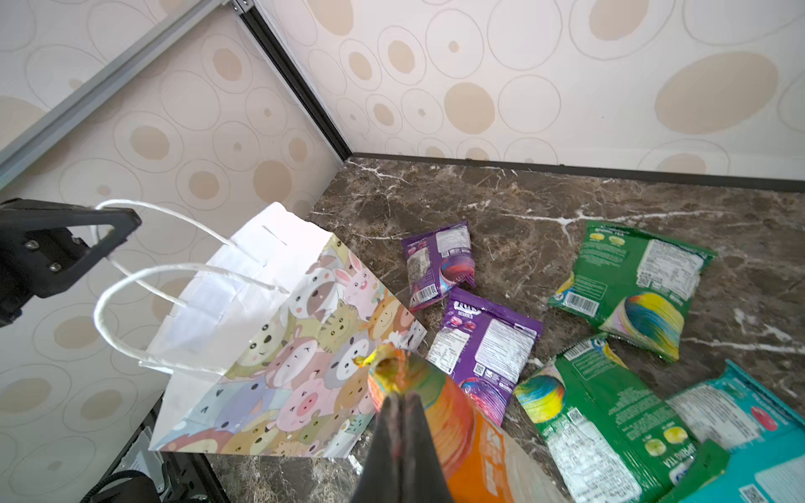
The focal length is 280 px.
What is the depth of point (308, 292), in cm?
25.2
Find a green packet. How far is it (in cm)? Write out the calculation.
Location: (630, 287)
Edges: (612, 333), (649, 232)
Size in the image = √((649 − 612)² + (333 − 232)²) = 108 px
Physical size ≈ 14.2 cm
Distance from the camera = focal length × physical size ÷ size in the image = 280 × 14.2 ÷ 108 = 36.8 cm
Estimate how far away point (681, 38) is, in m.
0.33
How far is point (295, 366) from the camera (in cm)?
27.5
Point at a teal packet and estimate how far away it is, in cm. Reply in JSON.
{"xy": [730, 411], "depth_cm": 26.0}
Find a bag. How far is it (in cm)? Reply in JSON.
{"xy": [264, 332], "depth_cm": 23.2}
